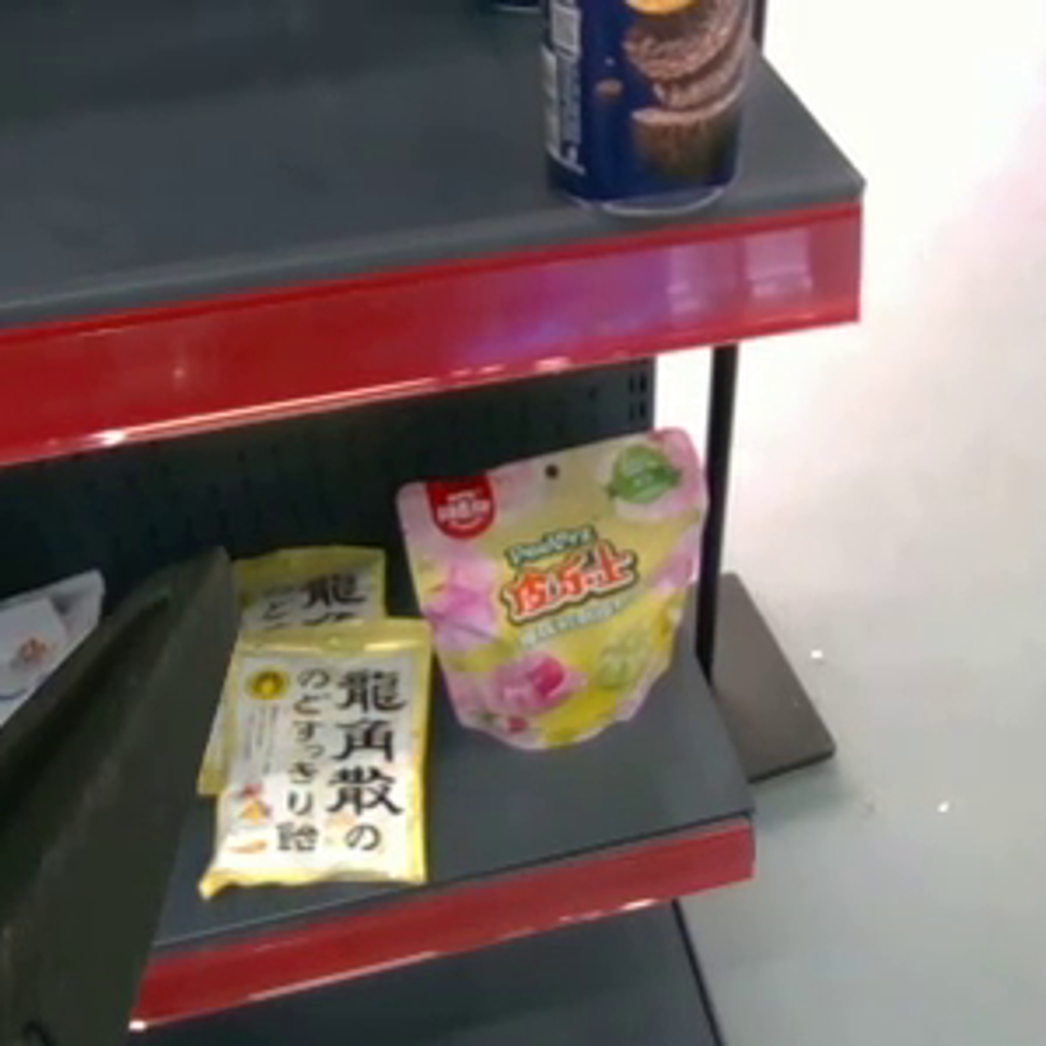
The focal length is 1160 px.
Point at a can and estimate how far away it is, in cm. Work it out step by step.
Location: (645, 57)
Opposite edges: (547, 106), (743, 106)
Size in the image = 743 - 547 = 196 px
Physical size ≈ 6.3 cm
Distance from the camera = focal length · physical size / size in the image = 1160 · 6.3 / 196 = 37.3 cm
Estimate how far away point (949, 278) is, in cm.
195.6
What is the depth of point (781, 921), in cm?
130.4
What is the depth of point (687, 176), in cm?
37.9
